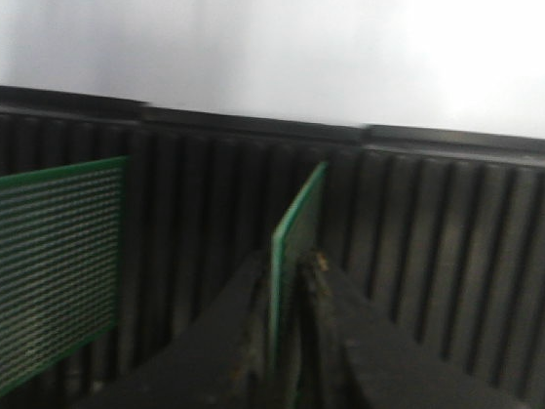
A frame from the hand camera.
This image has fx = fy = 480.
Checking: how far is the spot at (302, 179) from my camera right now?
a) 10.6 centimetres
b) 16.4 centimetres
b)

The spot at (141, 237) is how far from the camera?
a) 17.2 centimetres
b) 2.4 centimetres
c) 8.9 centimetres
d) 4.7 centimetres
a)

Range to the spot at (210, 128)?
a) 16.8 centimetres
b) 10.4 centimetres
a)

Please report the distance between the lens and the spot at (538, 47).
a) 16.9 centimetres
b) 10.5 centimetres
c) 27.0 centimetres
a)

Give me the range from the camera to the spot at (45, 401).
a) 17.5 centimetres
b) 5.0 centimetres
c) 9.3 centimetres
c)

How far away does the spot at (511, 126) sit from the point where this was shot?
a) 8.3 centimetres
b) 17.2 centimetres
b)

